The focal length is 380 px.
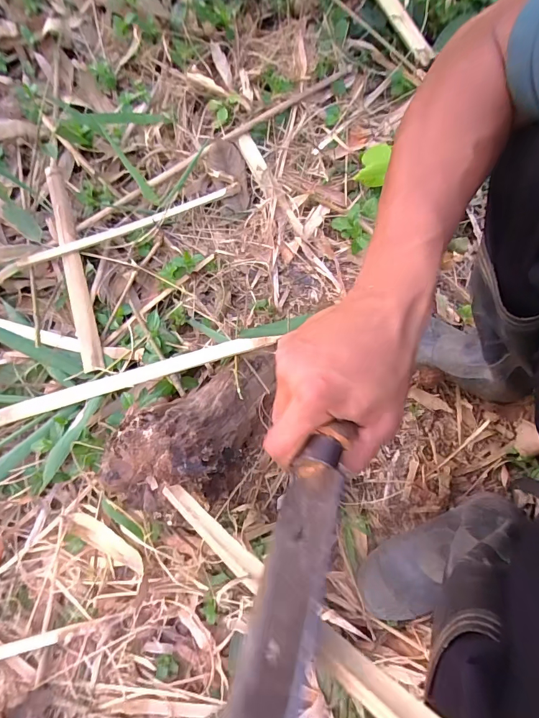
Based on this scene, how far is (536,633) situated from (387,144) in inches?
30.44

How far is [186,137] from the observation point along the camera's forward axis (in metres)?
0.76

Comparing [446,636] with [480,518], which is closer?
[446,636]

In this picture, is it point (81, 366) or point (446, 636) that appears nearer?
point (446, 636)

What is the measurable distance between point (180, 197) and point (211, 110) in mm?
203

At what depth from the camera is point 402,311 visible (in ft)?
0.79

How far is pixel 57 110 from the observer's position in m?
0.77

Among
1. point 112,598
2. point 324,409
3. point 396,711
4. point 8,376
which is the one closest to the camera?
point 396,711

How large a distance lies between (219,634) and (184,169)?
0.80m

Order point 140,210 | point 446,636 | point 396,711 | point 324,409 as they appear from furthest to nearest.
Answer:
point 140,210 > point 446,636 > point 324,409 > point 396,711

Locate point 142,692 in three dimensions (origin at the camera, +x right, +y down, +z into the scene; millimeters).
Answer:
(-179, 473, 556)

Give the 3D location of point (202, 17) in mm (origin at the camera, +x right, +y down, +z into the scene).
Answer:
(-146, -755, 824)

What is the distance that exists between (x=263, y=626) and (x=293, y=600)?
0.087 feet

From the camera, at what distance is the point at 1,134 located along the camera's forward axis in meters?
0.78

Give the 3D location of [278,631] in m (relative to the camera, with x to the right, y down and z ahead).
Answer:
(0.005, 0.128, 0.181)

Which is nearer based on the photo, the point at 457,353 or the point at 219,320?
the point at 457,353

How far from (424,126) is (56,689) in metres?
0.82

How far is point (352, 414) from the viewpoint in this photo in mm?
227

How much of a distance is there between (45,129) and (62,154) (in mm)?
65

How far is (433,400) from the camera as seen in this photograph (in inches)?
24.50

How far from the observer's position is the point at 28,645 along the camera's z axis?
571mm

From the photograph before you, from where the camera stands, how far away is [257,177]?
2.481ft

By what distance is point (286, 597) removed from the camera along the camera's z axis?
190 millimetres
